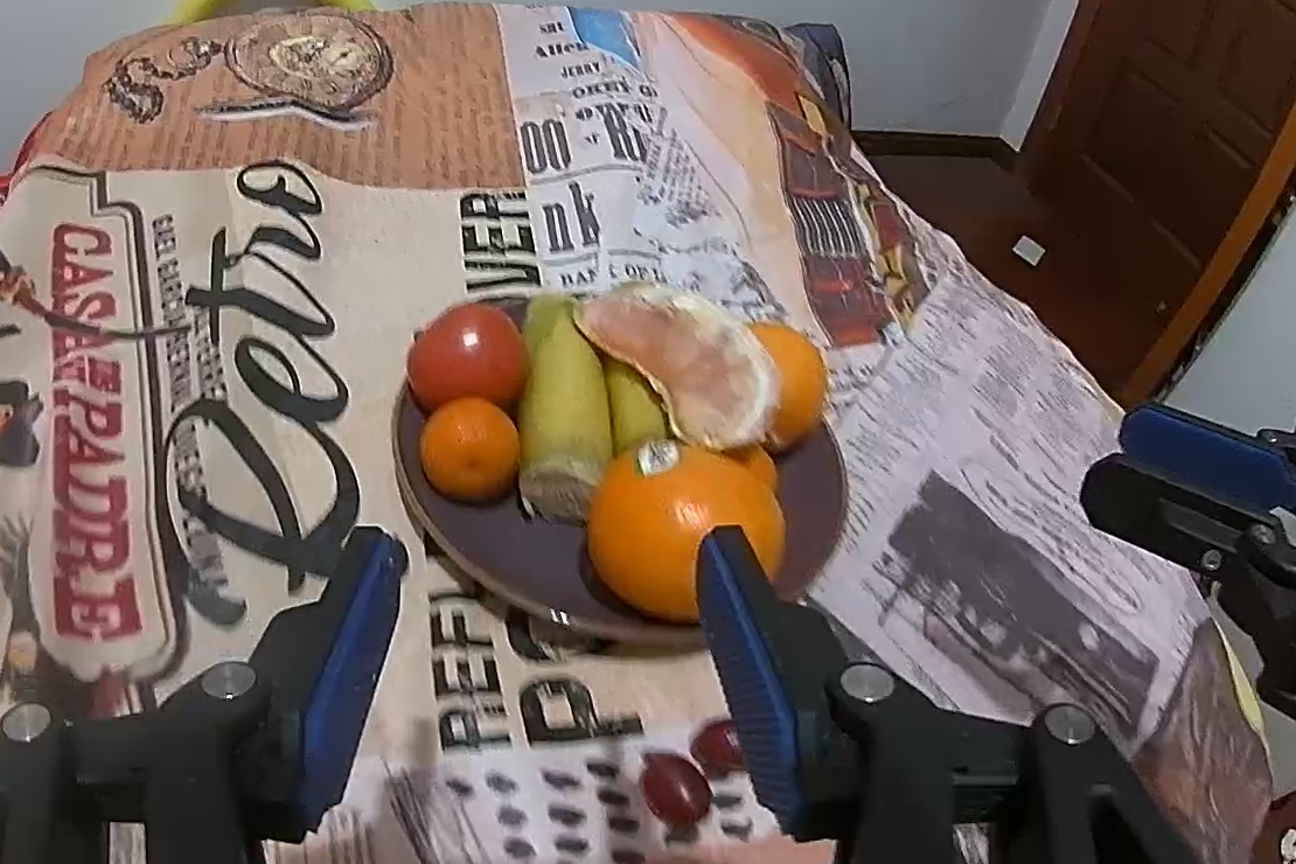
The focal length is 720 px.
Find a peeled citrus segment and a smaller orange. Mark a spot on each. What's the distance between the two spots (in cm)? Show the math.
Peeled citrus segment: pixel (702, 359), depth ≈ 27.2 cm
Smaller orange: pixel (468, 437), depth ≈ 25.4 cm
Gap in the image plane ≈ 9.2 cm
Depth gap = 27.2 - 25.4 = 1.8 cm
Straight-line distance = √(gap in the image plane² + depth gap²) = √(9.2² + 1.8²) = 9.4 cm
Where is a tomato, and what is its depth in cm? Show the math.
Position in the image: (468, 353)
Edges: (407, 359), (527, 354)
Apparent size = √((527 - 407)² + (359 - 354)²) = 120 px
Real size ≈ 4.7 cm
Depth = focal length × real size / apparent size = 720 × 4.7 / 120 = 28.2 cm
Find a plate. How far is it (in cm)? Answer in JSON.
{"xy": [534, 564], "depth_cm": 24.9}
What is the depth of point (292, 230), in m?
0.365
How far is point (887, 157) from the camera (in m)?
1.813
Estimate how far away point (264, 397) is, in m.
0.300
